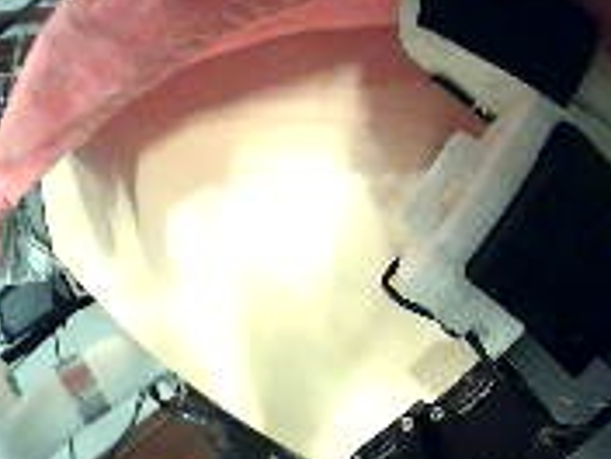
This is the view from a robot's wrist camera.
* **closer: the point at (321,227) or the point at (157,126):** the point at (321,227)
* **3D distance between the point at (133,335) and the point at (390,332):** 34.2 cm
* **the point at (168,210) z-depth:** 19.0 cm
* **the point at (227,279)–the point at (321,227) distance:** 8.2 cm
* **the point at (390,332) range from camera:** 12.2 cm
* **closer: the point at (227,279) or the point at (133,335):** the point at (227,279)
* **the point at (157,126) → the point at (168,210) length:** 6.3 cm
